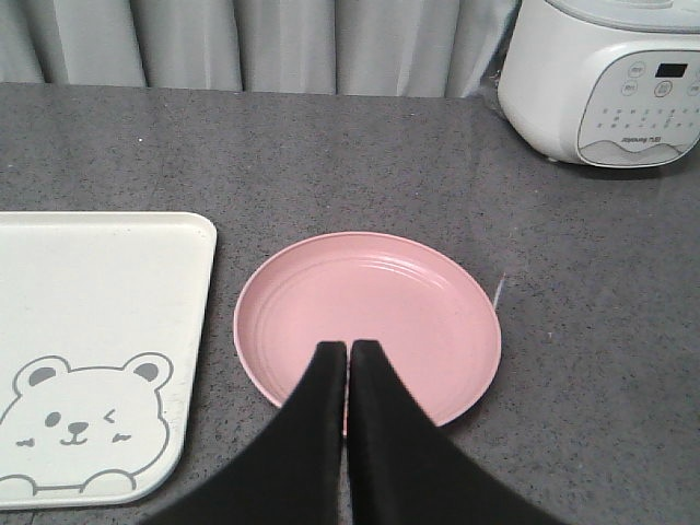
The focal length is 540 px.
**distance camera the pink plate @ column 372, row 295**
45.2 cm, roughly.

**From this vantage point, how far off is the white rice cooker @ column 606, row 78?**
The depth is 54.1 cm.

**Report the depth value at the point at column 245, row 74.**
74.7 cm or so.

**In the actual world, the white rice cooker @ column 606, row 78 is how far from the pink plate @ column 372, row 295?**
approx 32.5 cm

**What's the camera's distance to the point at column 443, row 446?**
Estimated at 7.8 cm.

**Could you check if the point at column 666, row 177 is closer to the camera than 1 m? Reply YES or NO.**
YES

